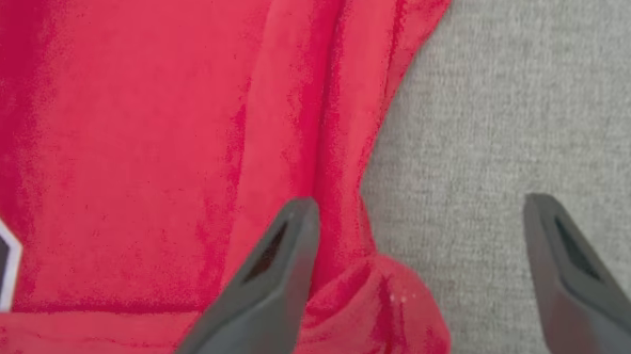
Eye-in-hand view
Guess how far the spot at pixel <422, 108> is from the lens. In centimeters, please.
About 15.5cm from the camera.
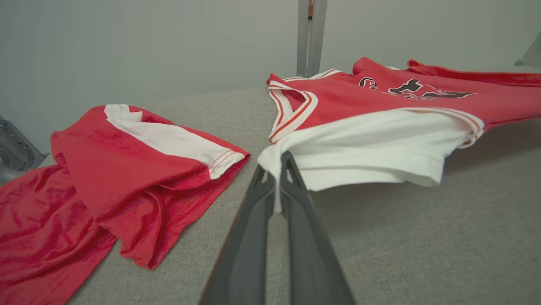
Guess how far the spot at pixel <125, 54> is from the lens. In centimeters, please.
About 58.1cm from the camera.
